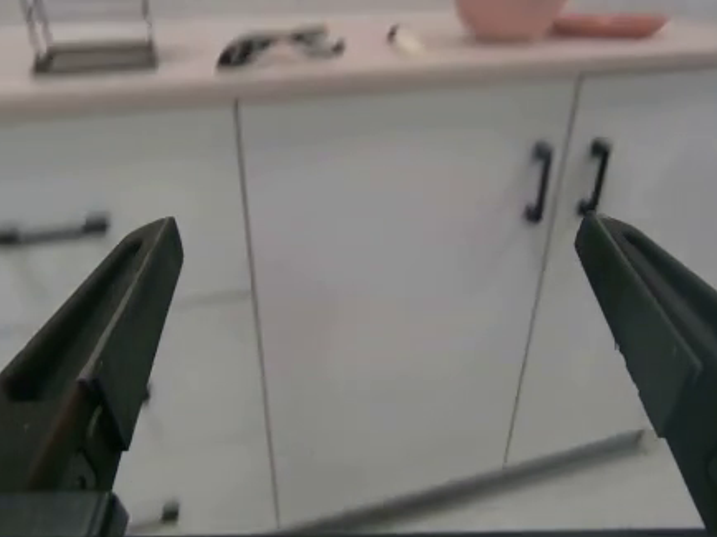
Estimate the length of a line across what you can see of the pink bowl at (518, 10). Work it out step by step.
Physical size: about 13.1 cm
Edges: (456, 10), (560, 10)
Size in the image = 560 - 456 = 104 px
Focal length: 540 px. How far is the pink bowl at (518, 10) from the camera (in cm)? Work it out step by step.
Depth = focal length * physical size / size in the image = 540 * 13.1 / 104 = 68.0 cm
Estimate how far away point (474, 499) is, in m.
1.007
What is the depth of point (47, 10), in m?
0.945
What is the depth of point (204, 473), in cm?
75.5
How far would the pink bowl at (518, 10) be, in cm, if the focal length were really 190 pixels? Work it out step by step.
Depth = focal length * physical size / size in the image = 190 * 13.1 / 104 = 23.9 cm
